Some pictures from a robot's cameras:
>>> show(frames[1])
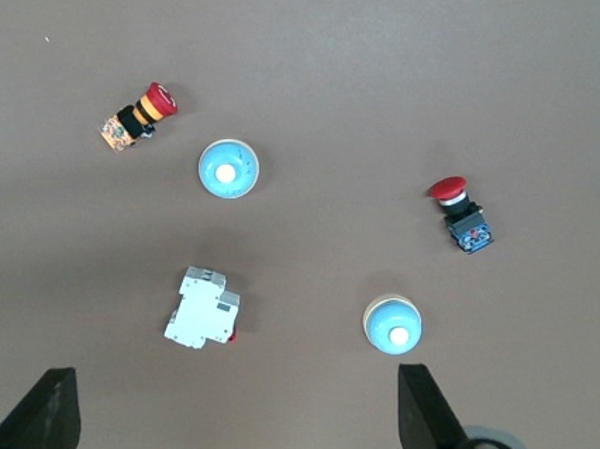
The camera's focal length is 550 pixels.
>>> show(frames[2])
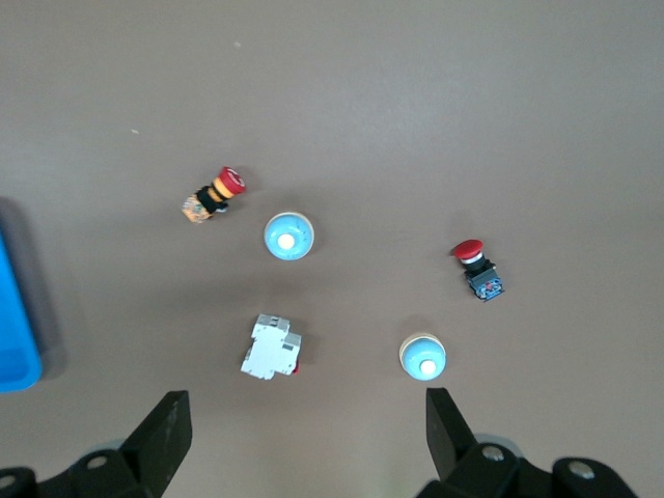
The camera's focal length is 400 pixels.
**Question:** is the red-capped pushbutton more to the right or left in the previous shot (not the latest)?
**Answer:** right

